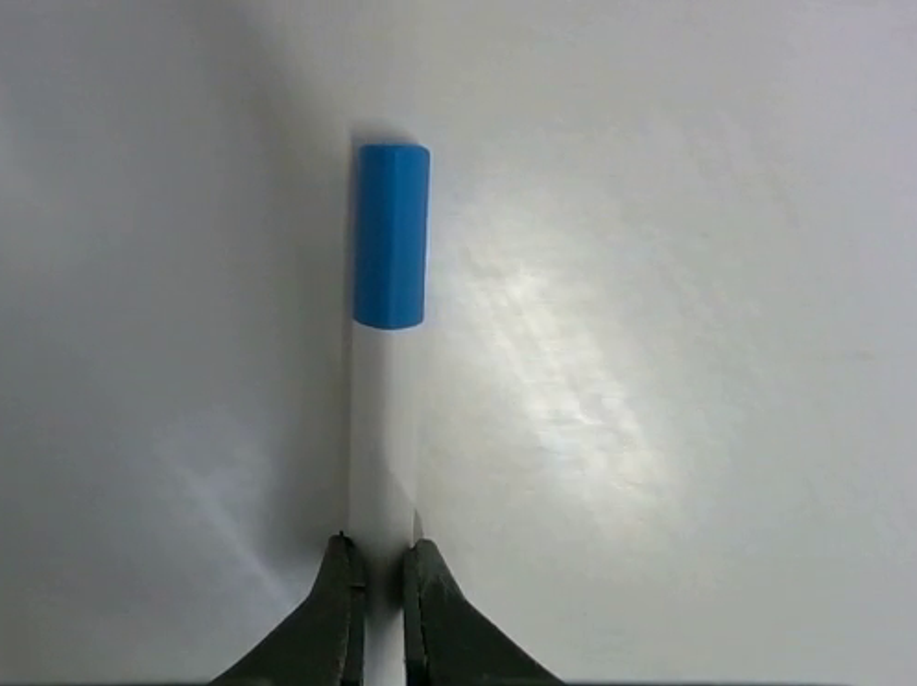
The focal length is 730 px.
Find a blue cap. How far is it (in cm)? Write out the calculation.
Location: (393, 236)
Endpoints: (389, 329), (393, 143)
Span in the image = sqrt((393 - 389)**2 + (329 - 143)**2) = 186 px
Physical span ~ 2.9 cm
Distance = focal length * physical span / span in the image = 730 * 2.9 / 186 = 11.4 cm
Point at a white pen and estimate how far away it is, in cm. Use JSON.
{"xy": [384, 421], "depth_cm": 13.0}
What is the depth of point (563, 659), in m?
0.163
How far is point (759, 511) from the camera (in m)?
0.153
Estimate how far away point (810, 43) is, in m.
0.122
